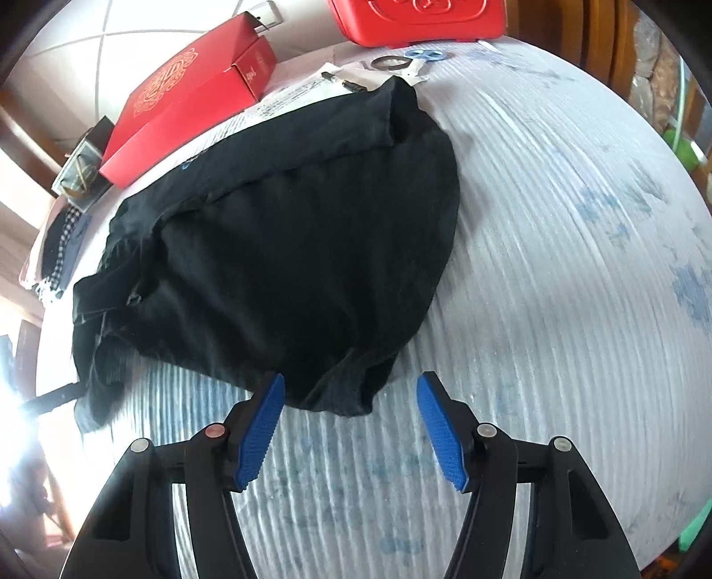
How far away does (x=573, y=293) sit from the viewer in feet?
0.34

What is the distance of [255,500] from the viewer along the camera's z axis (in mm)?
107

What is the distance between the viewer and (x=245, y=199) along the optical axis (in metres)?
0.18

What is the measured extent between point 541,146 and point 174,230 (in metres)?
0.30

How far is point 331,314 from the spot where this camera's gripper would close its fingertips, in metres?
0.03

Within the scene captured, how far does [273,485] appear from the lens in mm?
108

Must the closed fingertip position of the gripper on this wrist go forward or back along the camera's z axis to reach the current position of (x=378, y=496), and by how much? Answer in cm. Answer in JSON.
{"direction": "back", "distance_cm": 3.2}

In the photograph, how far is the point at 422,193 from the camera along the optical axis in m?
0.14

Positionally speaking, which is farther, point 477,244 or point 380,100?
point 380,100

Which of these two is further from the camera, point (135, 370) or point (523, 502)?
point (135, 370)

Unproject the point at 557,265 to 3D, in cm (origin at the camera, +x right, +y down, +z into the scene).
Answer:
(10.8, -1.9, 11.3)

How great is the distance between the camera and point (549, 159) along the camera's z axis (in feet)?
0.45

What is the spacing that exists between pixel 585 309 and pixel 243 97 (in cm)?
45.3

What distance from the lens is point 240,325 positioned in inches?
5.62

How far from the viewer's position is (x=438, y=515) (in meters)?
0.09

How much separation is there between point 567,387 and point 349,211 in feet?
0.49

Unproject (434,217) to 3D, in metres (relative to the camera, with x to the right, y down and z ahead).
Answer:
(0.044, -0.045, 0.136)

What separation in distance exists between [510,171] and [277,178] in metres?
0.16

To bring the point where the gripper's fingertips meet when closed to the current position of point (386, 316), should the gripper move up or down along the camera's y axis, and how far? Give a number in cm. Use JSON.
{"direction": "up", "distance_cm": 2.9}

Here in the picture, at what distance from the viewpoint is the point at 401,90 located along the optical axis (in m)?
0.18

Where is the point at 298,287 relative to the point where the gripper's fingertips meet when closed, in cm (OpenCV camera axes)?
(-3.0, -4.4, 1.4)

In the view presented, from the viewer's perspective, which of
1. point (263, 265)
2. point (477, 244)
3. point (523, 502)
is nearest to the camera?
point (523, 502)

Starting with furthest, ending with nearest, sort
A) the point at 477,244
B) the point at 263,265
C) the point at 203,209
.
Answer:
the point at 203,209 → the point at 263,265 → the point at 477,244

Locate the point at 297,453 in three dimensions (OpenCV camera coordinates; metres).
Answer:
(-0.026, 0.072, 0.113)

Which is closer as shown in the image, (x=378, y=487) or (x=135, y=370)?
(x=378, y=487)

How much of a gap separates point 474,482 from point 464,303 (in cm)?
8.2

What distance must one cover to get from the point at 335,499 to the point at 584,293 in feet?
0.52
